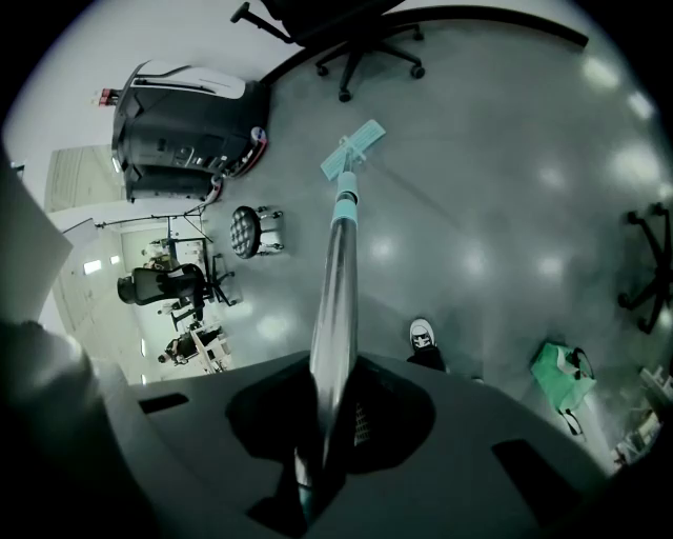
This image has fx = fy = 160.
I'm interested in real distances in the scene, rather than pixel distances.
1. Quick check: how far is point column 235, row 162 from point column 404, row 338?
166.4 cm
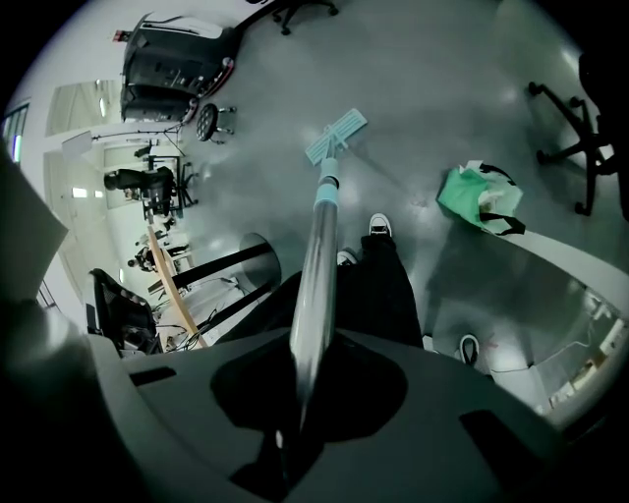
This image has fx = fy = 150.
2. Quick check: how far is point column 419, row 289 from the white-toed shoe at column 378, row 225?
41.9 cm
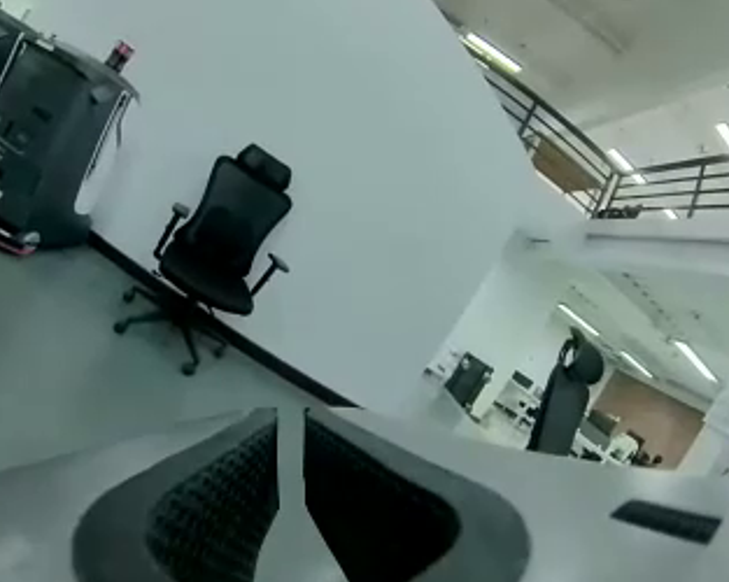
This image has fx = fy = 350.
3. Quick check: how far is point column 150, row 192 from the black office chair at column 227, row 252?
66.2 cm
